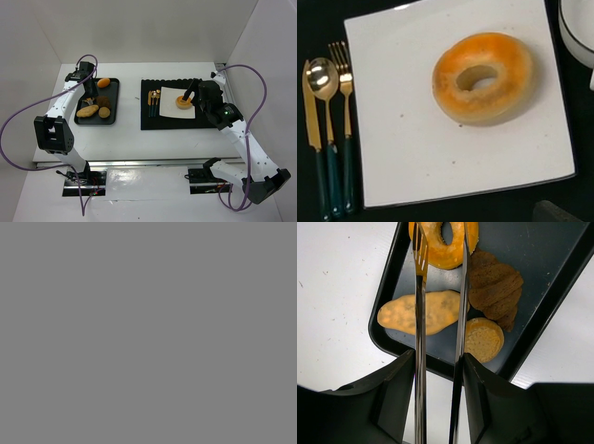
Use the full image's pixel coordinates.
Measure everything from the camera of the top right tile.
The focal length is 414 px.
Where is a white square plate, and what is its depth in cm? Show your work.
Location: (430, 155)
Opposite edges: (355, 102), (558, 70)
Apparent size = √((558 - 355)² + (102 - 70)²) = 206 px
Actual size ≈ 20.9 cm
Depth = focal length · actual size / apparent size = 414 · 20.9 / 206 = 42.0 cm
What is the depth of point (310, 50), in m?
0.488
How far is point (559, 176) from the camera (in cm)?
36.4
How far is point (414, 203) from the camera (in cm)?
41.3
